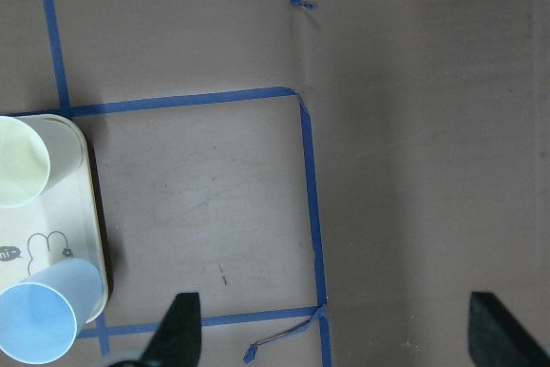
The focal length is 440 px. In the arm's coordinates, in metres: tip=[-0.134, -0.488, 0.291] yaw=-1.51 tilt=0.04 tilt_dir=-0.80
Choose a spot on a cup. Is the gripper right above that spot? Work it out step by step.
Cup: at (46, 309)
Going straight down, the gripper lands at: (309, 173)
Gap right in the image ≈ -0.269 m
Gap up in the image ≈ -0.128 m
Image right, in the arm's axes = (cos(yaw), sin(yaw)) = (cos(-1.51), sin(-1.51)) = (0.061, -0.998)
Image up, in the arm's axes = (-sin(yaw), cos(yaw)) = (0.998, 0.061)
Move = gap right * image right + gap up * image up = -0.269 * (0.061, -0.998) + (-0.128) * (0.998, 0.061) = (-0.144, 0.261) m
Goal = tip + move = (-0.134, -0.488) + (-0.144, 0.261) = (-0.278, -0.227) m
Distance to move = sqrt((-0.144)^2 + 0.261^2) = 0.298 m
Lined up (within 0.02 m)? 0.298 >= 0.02, so no
